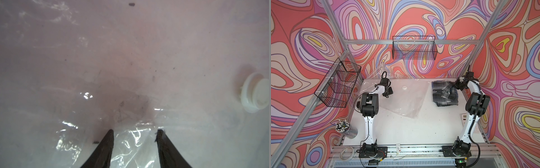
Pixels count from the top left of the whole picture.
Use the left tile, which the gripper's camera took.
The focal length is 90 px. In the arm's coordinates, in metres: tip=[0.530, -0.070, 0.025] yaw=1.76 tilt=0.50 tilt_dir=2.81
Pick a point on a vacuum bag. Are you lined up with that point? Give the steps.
Vacuum bag: pixel (125, 146)
Where the gripper would land: (132, 132)
Error right in the picture ≈ -0.009 m
Error up in the picture ≈ -0.015 m
Picture right, in the arm's axes = (cos(yaw), sin(yaw)) = (cos(1.76), sin(1.76)) = (-0.188, 0.982)
Picture up, in the arm's axes = (-sin(yaw), cos(yaw)) = (-0.982, -0.188)
Move = error right × picture right + error up × picture up = -0.009 × (-0.188, 0.982) + (-0.015) × (-0.982, -0.188) = (0.016, -0.006) m
New position = tip + move = (0.530, -0.070) + (0.016, -0.006) = (0.546, -0.076) m
Length of the move = √(0.016² + (-0.006)²) = 0.017 m
Lined up (within 0.02 m)? 0.017 < 0.02, so yes
